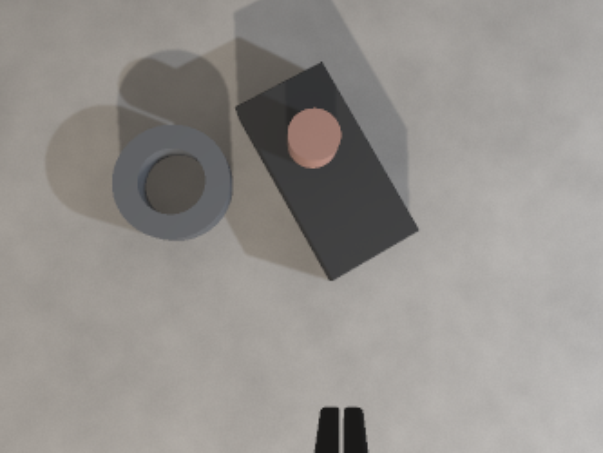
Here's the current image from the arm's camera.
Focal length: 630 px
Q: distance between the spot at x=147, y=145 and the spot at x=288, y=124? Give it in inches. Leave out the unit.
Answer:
2.7
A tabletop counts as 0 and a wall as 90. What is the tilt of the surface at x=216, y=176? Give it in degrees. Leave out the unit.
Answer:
0
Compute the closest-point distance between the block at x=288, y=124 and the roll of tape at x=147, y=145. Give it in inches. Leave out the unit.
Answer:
0.6
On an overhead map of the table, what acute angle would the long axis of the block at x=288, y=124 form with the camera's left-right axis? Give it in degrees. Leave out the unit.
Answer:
61
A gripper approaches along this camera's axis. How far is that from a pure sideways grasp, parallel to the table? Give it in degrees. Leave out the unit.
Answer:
86
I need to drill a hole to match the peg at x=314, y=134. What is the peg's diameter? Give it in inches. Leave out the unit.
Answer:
1.0
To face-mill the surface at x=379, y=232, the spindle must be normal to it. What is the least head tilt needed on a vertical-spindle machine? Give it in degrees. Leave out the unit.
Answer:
0
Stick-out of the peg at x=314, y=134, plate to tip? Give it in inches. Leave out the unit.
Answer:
0.8
